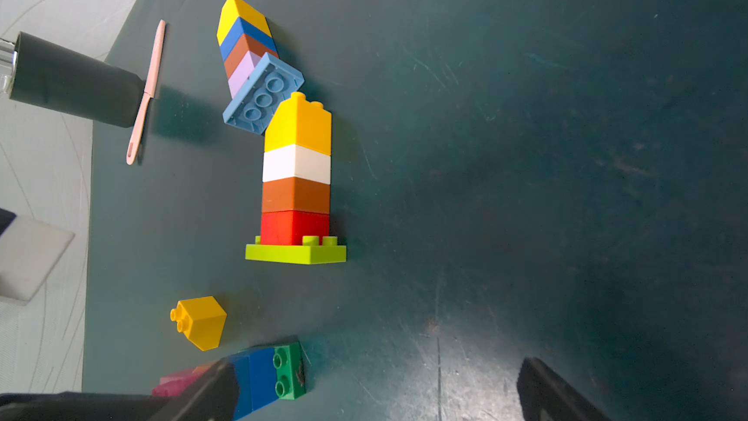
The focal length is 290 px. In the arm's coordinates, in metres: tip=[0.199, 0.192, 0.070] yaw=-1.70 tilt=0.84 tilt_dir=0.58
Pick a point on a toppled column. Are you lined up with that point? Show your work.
Toppled column: pixel (246, 42)
Spot straight below the gripper: (447, 337)
Offset right in the picture ≈ -0.142 m
Offset up in the picture ≈ 0.191 m
Picture right, in the arm's axes = (cos(yaw), sin(yaw)) = (cos(-1.70), sin(-1.70)) = (-0.129, -0.992)
Picture up, in the arm's axes = (-sin(yaw), cos(yaw)) = (0.992, -0.129)
Move = offset right × picture right + offset up × picture up = -0.142 × (-0.129, -0.992) + 0.191 × (0.992, -0.129) = (0.208, 0.116) m
Target = tip + move = (0.199, 0.192) + (0.208, 0.116) = (0.407, 0.308) m
Length of the move = √(0.208² + 0.116²) = 0.238 m
Lined up (within 0.02 m)? 0.238 ≥ 0.02, so no
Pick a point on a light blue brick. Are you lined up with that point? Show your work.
Light blue brick: pixel (264, 97)
Spot straight below the gripper: (447, 337)
Offset right in the picture ≈ -0.138 m
Offset up in the picture ≈ 0.155 m
Picture right, in the arm's axes = (cos(yaw), sin(yaw)) = (cos(-1.70), sin(-1.70)) = (-0.129, -0.992)
Picture up, in the arm's axes = (-sin(yaw), cos(yaw)) = (0.992, -0.129)
Move = offset right × picture right + offset up × picture up = -0.138 × (-0.129, -0.992) + 0.155 × (0.992, -0.129) = (0.172, 0.117) m
Target = tip + move = (0.199, 0.192) + (0.172, 0.117) = (0.371, 0.309) m
Length of the move = √(0.172² + 0.117²) = 0.208 m
Lined up (within 0.02 m)? 0.208 ≥ 0.02, so no
